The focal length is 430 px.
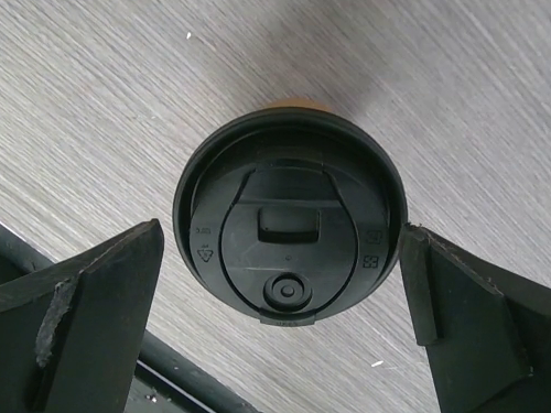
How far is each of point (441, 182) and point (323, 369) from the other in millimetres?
161

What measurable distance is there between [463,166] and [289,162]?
15.0cm

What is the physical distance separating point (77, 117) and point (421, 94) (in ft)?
0.629

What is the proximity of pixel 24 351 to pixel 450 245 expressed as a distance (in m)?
0.104

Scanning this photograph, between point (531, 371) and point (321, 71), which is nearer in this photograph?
point (531, 371)

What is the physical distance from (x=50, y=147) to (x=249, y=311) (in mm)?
168

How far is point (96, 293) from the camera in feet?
0.334

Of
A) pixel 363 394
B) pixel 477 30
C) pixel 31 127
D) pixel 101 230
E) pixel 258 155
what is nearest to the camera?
pixel 258 155

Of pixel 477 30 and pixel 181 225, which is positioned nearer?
pixel 181 225

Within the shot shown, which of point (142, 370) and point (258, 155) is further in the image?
point (142, 370)

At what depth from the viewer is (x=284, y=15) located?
215mm

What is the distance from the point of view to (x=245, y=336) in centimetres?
30.8

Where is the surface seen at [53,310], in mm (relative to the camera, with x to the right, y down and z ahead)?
(-42, 20, 84)

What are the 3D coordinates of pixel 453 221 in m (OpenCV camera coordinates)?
(0.109, 0.009, 0.260)

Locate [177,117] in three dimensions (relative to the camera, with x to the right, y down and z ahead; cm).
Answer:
(-5.4, -5.0, 24.1)

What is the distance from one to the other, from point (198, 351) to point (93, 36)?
218 mm

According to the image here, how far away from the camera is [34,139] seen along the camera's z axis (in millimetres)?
251

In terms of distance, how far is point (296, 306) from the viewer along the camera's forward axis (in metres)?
0.161

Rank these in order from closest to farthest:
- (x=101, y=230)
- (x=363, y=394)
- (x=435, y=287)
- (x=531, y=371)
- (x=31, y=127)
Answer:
1. (x=531, y=371)
2. (x=435, y=287)
3. (x=31, y=127)
4. (x=101, y=230)
5. (x=363, y=394)

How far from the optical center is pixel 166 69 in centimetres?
23.0

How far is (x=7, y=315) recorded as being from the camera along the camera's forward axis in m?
0.072

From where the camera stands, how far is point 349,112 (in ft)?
0.770

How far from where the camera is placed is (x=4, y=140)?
25.2cm
